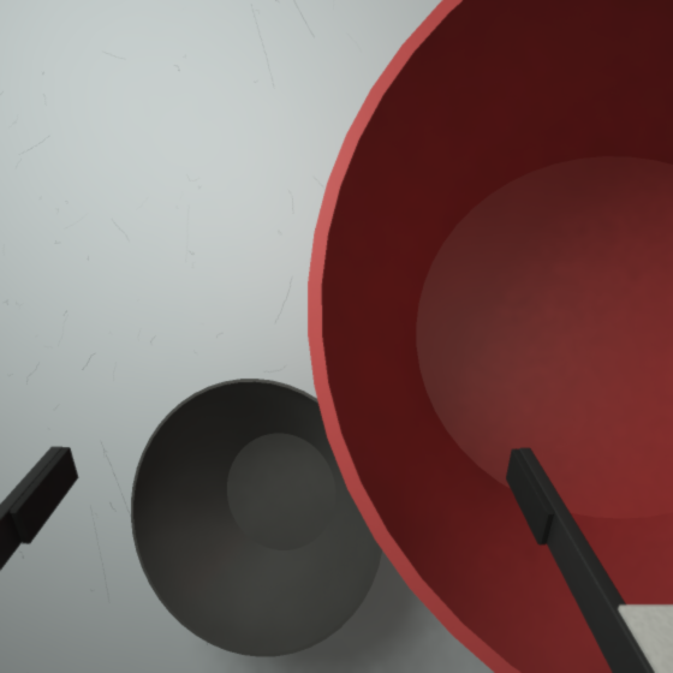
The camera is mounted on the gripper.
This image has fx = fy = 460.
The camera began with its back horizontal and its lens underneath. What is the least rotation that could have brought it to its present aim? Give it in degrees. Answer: 13
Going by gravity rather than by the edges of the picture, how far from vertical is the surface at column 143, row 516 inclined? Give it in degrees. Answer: 24
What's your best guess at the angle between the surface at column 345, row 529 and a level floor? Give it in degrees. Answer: 50
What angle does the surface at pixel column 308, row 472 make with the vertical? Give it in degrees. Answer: 90
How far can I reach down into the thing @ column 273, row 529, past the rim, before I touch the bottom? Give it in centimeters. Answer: 4.5
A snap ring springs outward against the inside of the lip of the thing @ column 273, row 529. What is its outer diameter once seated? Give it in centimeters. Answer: 13.4
